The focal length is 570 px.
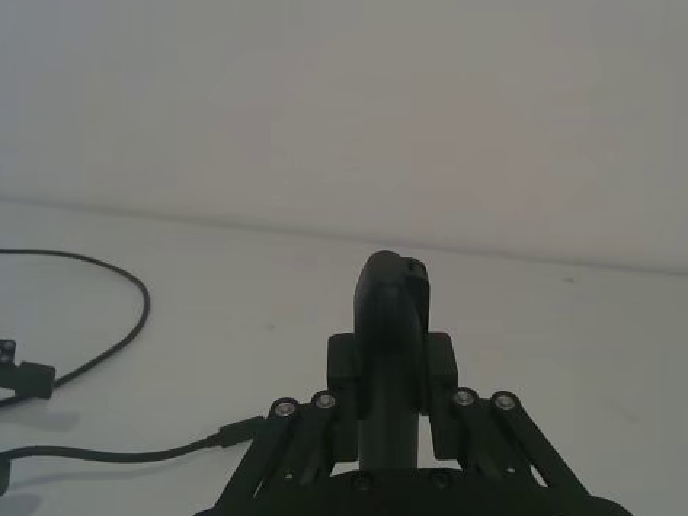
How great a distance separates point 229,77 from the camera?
1.633 ft

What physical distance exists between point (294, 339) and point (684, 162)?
340 millimetres

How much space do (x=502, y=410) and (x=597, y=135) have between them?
37.9 cm

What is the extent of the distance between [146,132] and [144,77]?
54mm

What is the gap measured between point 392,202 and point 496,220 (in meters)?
0.096

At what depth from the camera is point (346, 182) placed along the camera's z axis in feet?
1.732

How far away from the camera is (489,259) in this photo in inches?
18.28

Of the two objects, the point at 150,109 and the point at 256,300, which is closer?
the point at 256,300

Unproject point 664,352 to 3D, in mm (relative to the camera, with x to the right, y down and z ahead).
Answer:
(213, 63, 376)

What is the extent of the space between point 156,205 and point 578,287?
1.334ft

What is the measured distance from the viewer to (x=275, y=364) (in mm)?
379

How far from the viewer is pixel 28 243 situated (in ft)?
1.701

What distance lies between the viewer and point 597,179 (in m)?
0.473

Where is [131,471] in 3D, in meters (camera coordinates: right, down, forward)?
(-0.115, 0.116, 0.317)

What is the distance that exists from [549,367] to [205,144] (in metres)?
0.361

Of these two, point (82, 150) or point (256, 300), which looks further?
point (82, 150)

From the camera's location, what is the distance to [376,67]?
46.4cm

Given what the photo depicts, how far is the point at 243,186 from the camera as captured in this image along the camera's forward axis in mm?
554

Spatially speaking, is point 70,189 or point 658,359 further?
point 70,189

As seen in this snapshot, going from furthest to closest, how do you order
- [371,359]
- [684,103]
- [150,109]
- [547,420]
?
[150,109] > [684,103] > [547,420] > [371,359]

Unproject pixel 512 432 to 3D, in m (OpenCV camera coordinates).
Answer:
(0.040, 0.041, 0.136)

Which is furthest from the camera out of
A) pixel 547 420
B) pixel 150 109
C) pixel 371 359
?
pixel 150 109

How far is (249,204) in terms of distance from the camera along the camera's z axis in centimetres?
56.2
